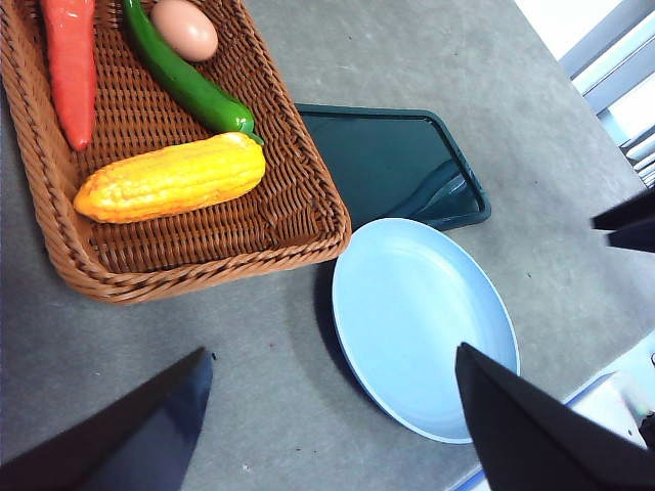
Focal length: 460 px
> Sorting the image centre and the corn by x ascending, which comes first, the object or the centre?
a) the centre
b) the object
b) the object
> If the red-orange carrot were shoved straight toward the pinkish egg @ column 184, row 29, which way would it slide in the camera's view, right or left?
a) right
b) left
a) right
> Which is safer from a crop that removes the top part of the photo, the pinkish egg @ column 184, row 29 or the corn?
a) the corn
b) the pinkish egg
a) the corn
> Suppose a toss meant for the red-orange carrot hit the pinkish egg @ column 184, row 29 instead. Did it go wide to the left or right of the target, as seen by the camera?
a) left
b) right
b) right
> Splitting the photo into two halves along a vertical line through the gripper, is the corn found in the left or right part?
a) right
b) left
b) left
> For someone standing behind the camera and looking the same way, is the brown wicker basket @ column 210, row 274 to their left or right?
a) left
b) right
a) left
